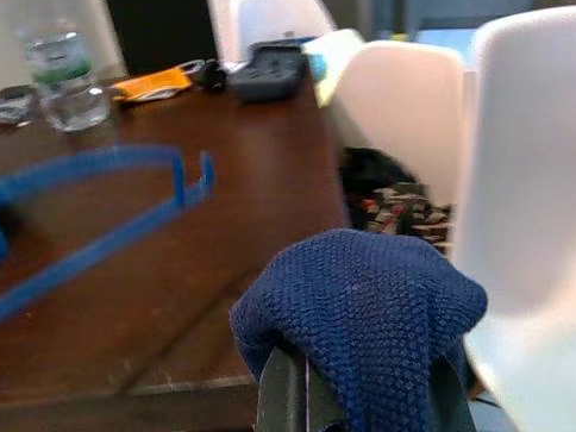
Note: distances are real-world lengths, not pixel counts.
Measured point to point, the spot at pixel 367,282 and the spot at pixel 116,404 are two hundred thirty-five millimetres apart.
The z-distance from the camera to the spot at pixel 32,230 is four hundred fifteen millimetres.
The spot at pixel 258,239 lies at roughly three hundred fifty-nine millimetres from the camera.
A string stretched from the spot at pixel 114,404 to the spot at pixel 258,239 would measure one hundred forty-four millimetres.
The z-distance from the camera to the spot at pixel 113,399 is two hundred sixty-nine millimetres.
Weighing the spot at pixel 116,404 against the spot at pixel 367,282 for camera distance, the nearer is the spot at pixel 367,282.
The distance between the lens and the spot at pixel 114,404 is two hundred seventy millimetres.
